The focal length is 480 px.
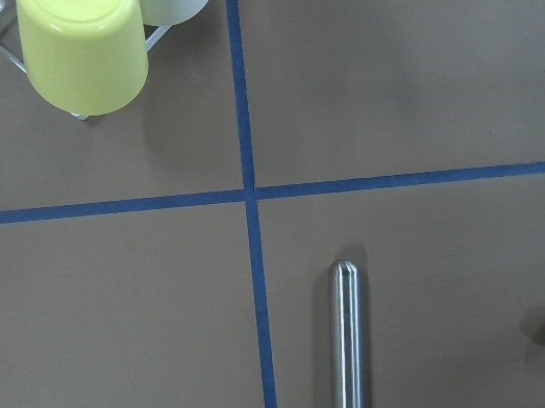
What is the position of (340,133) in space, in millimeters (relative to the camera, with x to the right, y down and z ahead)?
(55, -58, 401)

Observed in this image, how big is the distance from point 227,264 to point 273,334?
2.66 inches

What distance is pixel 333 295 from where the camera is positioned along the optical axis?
15.17 inches

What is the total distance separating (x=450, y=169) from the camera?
16.04 inches

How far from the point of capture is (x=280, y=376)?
388 mm

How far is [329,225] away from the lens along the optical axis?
15.64 inches

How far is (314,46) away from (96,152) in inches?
7.75

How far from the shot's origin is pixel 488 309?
40.5 centimetres

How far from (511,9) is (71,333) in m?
0.450

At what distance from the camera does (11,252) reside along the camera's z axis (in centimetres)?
37.6

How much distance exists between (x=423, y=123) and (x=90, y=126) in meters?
0.272

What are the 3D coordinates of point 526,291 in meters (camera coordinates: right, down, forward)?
(0.211, 0.073, 0.408)

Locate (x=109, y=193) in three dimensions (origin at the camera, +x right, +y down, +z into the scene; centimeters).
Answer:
(-13.0, -0.9, 38.4)

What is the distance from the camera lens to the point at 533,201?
412 millimetres

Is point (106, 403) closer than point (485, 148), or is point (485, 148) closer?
point (106, 403)

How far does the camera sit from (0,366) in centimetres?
37.2

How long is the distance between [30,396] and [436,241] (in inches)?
13.72

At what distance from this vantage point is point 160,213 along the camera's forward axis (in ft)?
1.269

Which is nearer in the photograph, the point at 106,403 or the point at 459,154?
the point at 106,403

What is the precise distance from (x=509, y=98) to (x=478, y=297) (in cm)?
16.8

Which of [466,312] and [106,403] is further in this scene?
[466,312]
